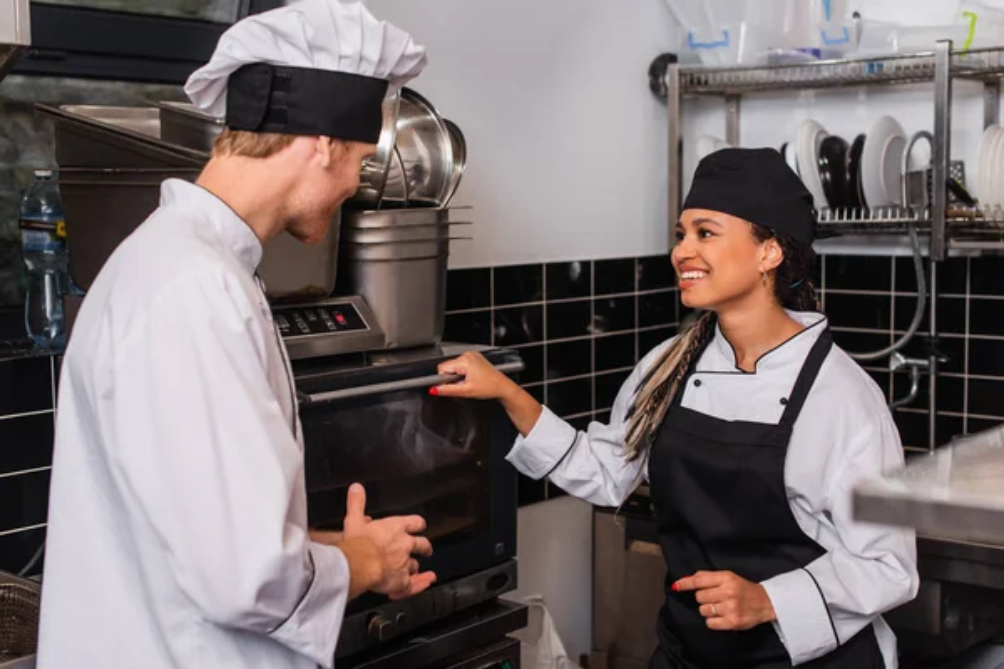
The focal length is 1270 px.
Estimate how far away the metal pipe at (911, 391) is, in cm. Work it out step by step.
Endpoints: (919, 367), (895, 409)
Actual size ≈ 13.4 cm
Size in pixels = √((919 − 895)² + (409 − 367)²) = 48 px
Depth = focal length × actual size / size in pixels = 1270 × 13.4 / 48 = 354.5 cm
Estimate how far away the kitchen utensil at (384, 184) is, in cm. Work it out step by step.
Endpoints: (394, 144), (378, 208)
Actual size ≈ 12.7 cm
Size in pixels = √((394 − 378)² + (208 − 144)²) = 66 px
Depth = focal length × actual size / size in pixels = 1270 × 12.7 / 66 = 244.4 cm
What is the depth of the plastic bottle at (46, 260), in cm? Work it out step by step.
Endpoints: (38, 169), (50, 349)
Actual size ≈ 34.4 cm
Size in pixels = √((50 − 38)² + (349 − 169)²) = 180 px
Depth = focal length × actual size / size in pixels = 1270 × 34.4 / 180 = 242.7 cm
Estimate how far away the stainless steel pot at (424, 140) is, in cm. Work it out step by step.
Endpoints: (415, 91), (433, 204)
Actual size ≈ 22.6 cm
Size in pixels = √((433 − 415)² + (204 − 91)²) = 114 px
Depth = focal length × actual size / size in pixels = 1270 × 22.6 / 114 = 251.8 cm
